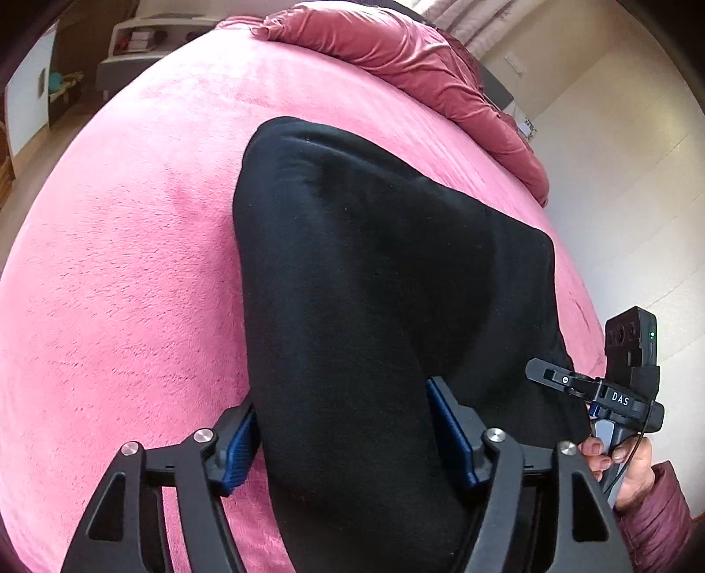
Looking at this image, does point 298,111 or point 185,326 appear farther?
point 298,111

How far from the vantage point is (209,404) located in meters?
0.11

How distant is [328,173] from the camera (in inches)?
4.25

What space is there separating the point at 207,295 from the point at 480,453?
5.40 inches

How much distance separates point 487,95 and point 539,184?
2.797 feet

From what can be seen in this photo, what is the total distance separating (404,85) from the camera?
638mm

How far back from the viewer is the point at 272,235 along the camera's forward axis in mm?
93

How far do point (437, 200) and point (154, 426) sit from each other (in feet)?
0.59

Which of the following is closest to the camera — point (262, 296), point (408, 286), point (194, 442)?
point (194, 442)

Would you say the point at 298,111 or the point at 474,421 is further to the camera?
the point at 298,111

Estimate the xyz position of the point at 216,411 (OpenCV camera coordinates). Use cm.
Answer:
(-5.8, 4.7, 10.7)

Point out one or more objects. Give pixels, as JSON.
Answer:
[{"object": "bunched darker pink duvet", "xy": [419, 66]}]

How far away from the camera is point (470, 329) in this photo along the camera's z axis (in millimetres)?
134

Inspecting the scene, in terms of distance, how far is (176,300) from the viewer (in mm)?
119

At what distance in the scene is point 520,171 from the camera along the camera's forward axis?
38.68 inches

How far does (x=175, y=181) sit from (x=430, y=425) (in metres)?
0.20

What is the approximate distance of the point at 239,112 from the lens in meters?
0.21

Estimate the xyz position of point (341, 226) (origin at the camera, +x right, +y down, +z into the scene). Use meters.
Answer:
(-0.001, -0.031, 0.100)
